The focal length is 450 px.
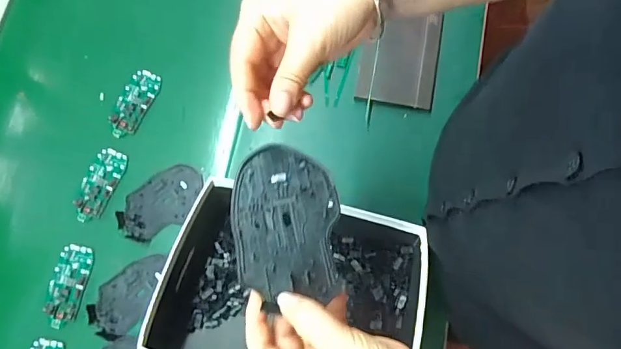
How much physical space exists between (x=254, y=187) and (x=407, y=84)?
1.248 feet

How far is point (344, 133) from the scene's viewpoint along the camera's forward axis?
59.6 cm

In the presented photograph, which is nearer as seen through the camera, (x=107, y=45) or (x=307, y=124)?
(x=307, y=124)

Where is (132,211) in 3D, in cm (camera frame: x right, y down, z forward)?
(-22.7, 4.7, 56.9)

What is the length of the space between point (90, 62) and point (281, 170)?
0.61 m

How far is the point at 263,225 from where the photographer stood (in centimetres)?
31.6

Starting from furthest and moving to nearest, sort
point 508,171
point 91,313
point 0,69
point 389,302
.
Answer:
1. point 0,69
2. point 91,313
3. point 389,302
4. point 508,171

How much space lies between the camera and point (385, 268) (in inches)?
19.81

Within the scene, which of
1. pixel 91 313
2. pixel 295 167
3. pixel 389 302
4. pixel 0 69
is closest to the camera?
pixel 295 167

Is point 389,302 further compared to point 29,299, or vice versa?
point 29,299

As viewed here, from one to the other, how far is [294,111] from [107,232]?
0.38 meters

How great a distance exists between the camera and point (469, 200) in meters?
0.32

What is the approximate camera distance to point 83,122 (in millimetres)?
793

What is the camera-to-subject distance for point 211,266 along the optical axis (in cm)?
50.9

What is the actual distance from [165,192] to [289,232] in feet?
1.02

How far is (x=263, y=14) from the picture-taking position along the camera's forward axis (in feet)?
0.93

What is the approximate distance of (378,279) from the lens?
503 mm

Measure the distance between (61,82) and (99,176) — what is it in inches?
11.11

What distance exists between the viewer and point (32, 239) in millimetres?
742

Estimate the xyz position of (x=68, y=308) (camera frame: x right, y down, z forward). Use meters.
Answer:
(-0.294, 0.163, 0.543)

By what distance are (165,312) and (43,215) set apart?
33.1cm

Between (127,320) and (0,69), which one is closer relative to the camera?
(127,320)

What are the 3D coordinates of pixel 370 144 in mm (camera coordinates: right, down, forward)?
(81, -41, 600)
